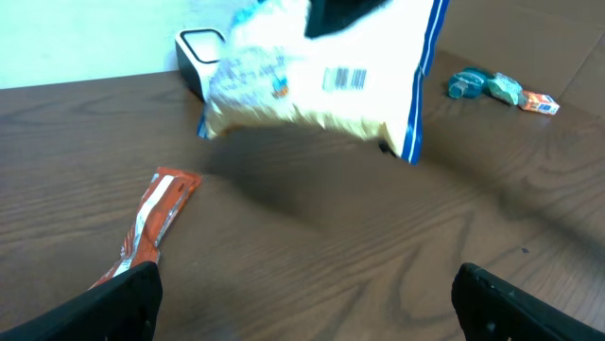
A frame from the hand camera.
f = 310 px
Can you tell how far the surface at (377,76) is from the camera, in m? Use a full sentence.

In camera coordinates, the surface at (377,76) has a depth of 0.179 m.

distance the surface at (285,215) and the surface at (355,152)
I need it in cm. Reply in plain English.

Straight-line distance, the surface at (285,215) to the surface at (355,152): 17.6 cm.

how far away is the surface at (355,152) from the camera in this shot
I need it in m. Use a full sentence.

The surface at (355,152) has a depth from the camera of 0.473 m.

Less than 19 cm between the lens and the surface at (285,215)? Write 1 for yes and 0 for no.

0

